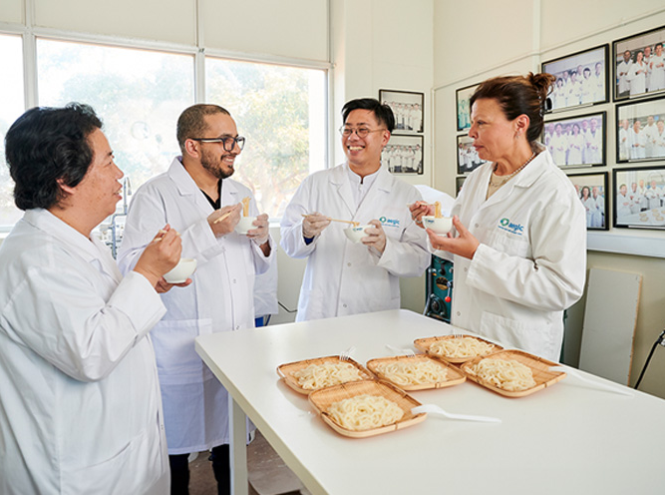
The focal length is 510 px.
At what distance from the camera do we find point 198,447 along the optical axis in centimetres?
220

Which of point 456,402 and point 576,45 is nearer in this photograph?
point 456,402

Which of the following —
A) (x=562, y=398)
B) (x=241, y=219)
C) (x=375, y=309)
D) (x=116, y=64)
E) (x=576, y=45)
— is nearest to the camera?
(x=562, y=398)

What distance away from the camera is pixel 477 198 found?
7.27ft

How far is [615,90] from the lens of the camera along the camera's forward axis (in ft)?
9.98

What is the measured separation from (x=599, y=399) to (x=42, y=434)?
140 centimetres

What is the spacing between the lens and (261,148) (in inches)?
173

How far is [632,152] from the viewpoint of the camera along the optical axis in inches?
116

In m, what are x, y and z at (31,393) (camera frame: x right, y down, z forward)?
(-0.75, 0.36, 1.28)

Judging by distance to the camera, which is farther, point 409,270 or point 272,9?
point 272,9

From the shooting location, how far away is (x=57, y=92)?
372cm

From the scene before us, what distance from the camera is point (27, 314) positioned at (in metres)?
1.22

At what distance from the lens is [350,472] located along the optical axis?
0.94 m

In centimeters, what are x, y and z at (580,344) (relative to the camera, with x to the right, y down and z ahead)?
(162, 62, 327)

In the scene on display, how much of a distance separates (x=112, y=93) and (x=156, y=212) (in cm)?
212

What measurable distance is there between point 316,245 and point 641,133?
78.8 inches

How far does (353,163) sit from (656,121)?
68.0 inches

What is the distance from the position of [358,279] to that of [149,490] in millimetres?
1434

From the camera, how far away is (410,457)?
3.26 feet

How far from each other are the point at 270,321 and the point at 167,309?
231cm

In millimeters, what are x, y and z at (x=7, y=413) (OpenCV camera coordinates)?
(-805, 407, 1282)

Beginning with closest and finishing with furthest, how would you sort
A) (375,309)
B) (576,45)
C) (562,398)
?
1. (562,398)
2. (375,309)
3. (576,45)

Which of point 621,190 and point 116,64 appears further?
point 116,64
